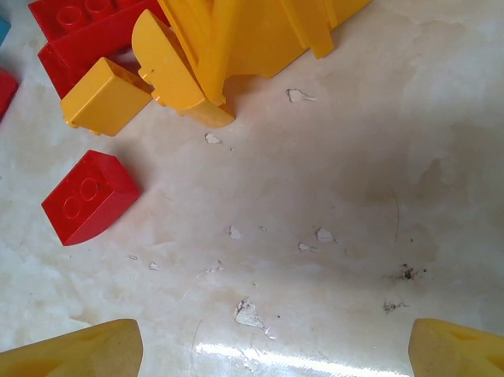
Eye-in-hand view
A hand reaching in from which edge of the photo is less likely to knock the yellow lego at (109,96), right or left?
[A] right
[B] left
[A]
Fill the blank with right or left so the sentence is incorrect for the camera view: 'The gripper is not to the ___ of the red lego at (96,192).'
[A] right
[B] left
[A]
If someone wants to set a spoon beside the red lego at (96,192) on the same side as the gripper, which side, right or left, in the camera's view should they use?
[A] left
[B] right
[B]
